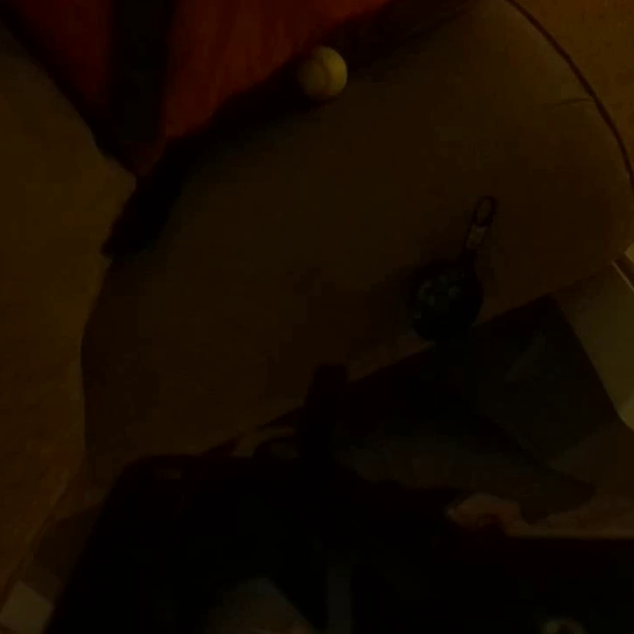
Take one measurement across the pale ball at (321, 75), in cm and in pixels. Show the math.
Actual span ≈ 6.2 cm
Edge pixels: (304, 93), (341, 56)
Span in the image = √((341 - 304)² + (93 - 56)²) = 52 px
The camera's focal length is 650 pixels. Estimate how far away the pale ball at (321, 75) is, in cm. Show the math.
Distance from the camera = focal length × actual span / span in the image = 650 × 6.2 / 52 = 77.5 cm
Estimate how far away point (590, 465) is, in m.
0.834
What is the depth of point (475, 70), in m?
0.751
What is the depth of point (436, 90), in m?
0.747
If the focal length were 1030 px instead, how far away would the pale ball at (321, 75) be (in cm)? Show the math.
Distance from the camera = focal length × actual span / span in the image = 1030 × 6.2 / 52 = 122.8 cm
